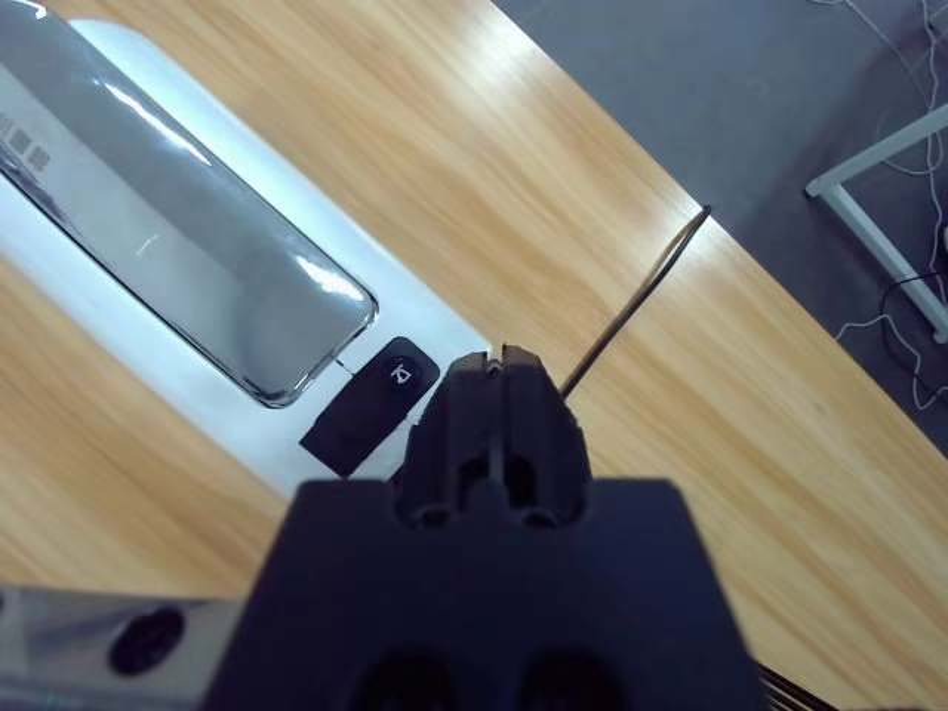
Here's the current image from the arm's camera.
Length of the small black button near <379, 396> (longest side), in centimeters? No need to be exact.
5
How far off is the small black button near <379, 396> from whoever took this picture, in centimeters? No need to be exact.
15
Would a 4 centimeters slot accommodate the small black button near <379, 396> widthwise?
yes
